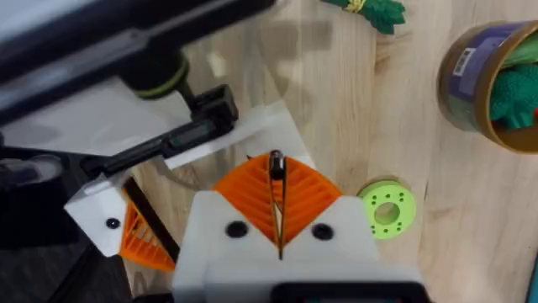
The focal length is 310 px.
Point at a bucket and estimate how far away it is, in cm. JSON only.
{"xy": [475, 57], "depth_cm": 32.6}
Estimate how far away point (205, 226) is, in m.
0.137
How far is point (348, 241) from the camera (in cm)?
12.3
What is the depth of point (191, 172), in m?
0.408
